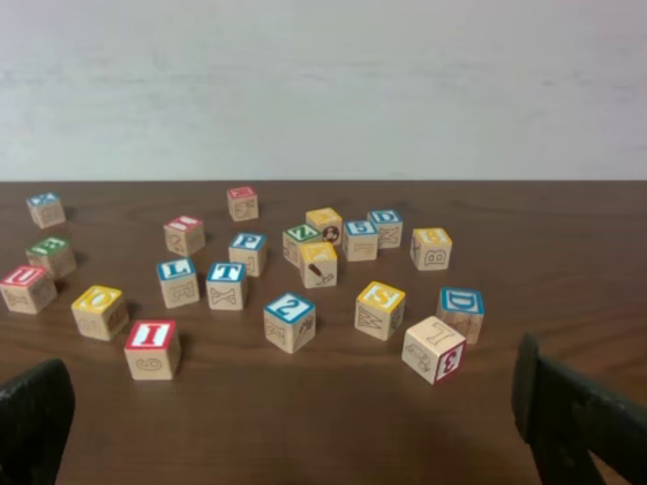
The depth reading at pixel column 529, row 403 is 9.5 cm.
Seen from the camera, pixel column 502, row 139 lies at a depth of 61.1 cm.
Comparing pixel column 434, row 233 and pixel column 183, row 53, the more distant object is pixel column 183, row 53.
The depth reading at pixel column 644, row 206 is 57.7 cm.
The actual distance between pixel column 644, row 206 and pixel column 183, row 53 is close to 61.0 cm.
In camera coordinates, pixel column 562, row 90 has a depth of 58.0 cm.
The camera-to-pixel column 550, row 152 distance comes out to 62.3 cm.
